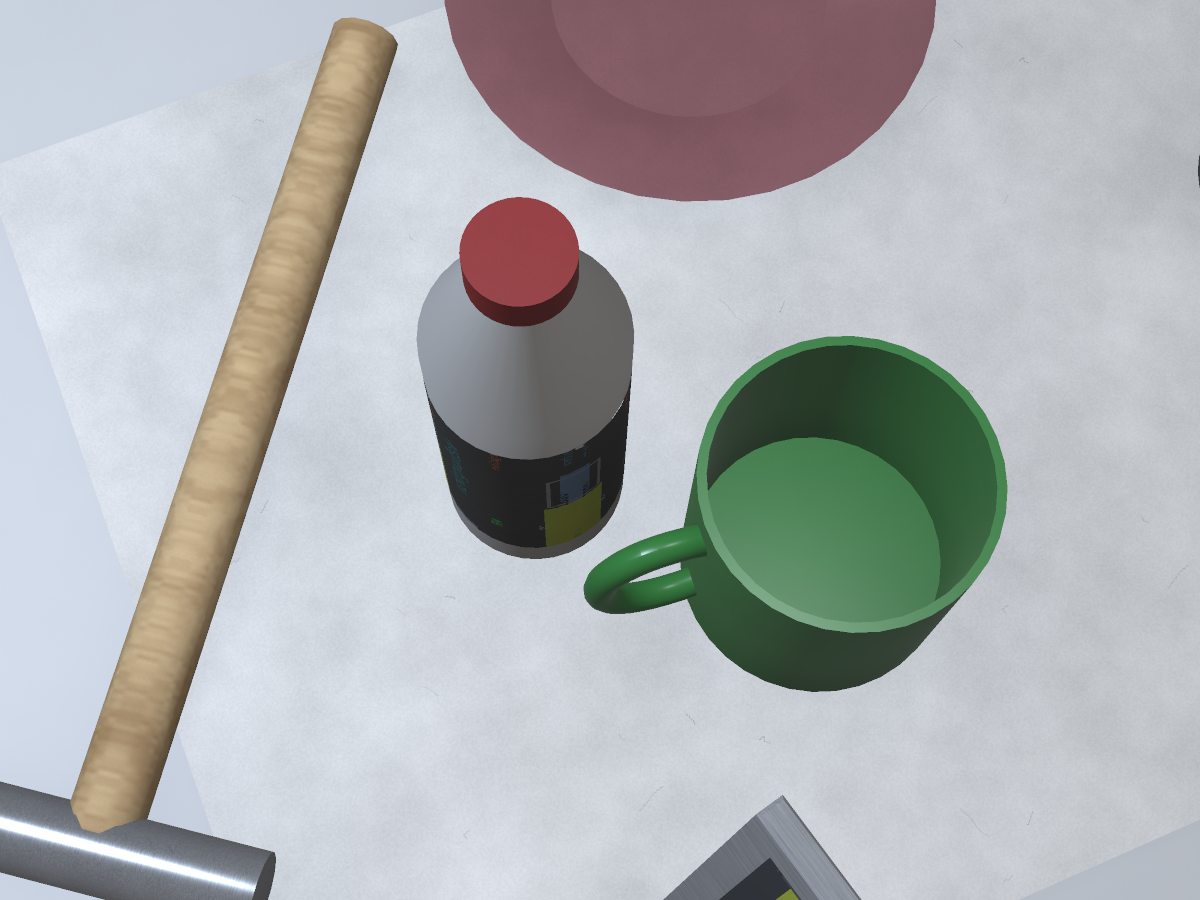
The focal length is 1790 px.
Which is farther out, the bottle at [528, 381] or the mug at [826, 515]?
That would be the mug.

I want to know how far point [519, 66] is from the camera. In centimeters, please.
Estimated at 65.9 centimeters.

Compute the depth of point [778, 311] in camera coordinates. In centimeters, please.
About 64.2 centimeters.

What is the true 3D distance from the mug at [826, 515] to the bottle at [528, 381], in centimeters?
Best guess: 17.5 centimeters.

